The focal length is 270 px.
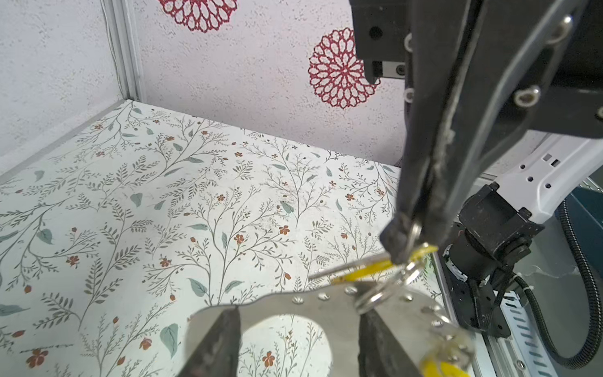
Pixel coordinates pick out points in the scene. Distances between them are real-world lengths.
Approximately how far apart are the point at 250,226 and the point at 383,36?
38.1 centimetres

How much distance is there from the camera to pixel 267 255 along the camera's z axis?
1.395 feet

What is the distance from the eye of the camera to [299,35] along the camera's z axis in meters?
0.580

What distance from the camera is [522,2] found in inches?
2.49

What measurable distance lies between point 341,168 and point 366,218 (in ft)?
0.463

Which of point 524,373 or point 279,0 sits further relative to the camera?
point 279,0

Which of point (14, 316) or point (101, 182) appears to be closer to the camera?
point (14, 316)

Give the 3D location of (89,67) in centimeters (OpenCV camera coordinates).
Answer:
(-46.9, -25.1, 58.1)

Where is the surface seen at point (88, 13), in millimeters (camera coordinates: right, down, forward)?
(-449, -345, 543)

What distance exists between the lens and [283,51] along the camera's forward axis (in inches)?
23.76

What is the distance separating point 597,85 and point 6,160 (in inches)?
27.94

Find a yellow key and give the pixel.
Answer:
(368,270)

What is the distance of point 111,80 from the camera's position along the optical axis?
2.127ft

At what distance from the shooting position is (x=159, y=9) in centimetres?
58.7

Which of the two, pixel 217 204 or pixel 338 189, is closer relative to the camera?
pixel 217 204

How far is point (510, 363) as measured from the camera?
38.3 cm

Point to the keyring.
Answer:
[374,296]

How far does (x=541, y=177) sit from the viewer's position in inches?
13.75

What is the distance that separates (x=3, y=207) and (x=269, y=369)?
1.438 feet
